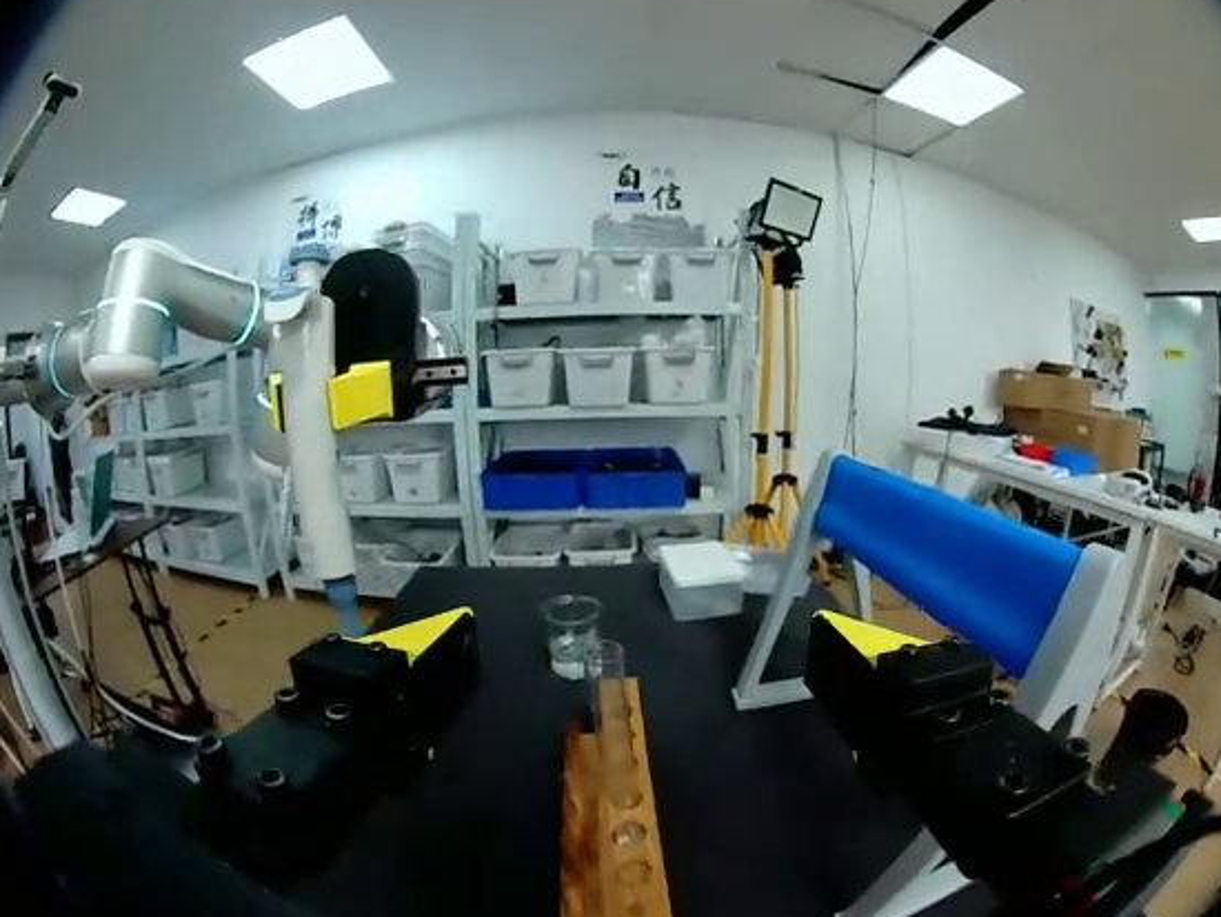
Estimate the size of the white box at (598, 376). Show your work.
True size ≈ 25.1 cm
Opposite edges: (567, 376), (631, 376)
Size in the image = 631 - 567 = 64 px
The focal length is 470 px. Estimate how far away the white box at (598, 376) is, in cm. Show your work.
Distance = focal length × true size / size in the image = 470 × 25.1 / 64 = 184.3 cm
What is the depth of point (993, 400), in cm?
265.2
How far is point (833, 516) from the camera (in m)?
0.370
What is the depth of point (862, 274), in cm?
243.6
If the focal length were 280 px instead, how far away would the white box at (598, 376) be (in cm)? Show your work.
Distance = focal length × true size / size in the image = 280 × 25.1 / 64 = 109.8 cm
